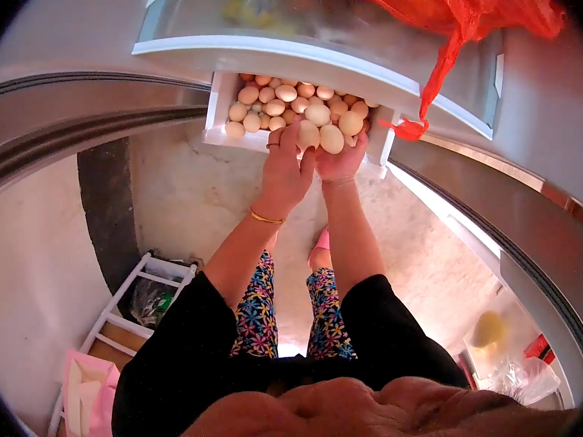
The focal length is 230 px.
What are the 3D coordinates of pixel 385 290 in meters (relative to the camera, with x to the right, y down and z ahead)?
(0.147, 0.112, 0.317)

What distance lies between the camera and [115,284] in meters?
0.670

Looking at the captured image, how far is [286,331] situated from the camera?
117.8cm

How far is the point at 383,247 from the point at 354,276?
25.78 inches

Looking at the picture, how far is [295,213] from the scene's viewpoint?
897 mm

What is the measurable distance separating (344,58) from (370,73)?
0.025 m

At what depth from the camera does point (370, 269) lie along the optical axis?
34.1 cm

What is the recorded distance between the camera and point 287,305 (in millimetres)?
1093

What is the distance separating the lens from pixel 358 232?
1.182ft

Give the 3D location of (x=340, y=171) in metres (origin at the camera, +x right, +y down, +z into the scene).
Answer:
(0.089, -0.086, 0.399)

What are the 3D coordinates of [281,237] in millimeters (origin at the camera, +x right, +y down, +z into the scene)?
(-43, 83, 961)

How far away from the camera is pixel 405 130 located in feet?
0.753

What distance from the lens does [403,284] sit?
1053mm

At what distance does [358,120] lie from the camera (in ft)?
1.614
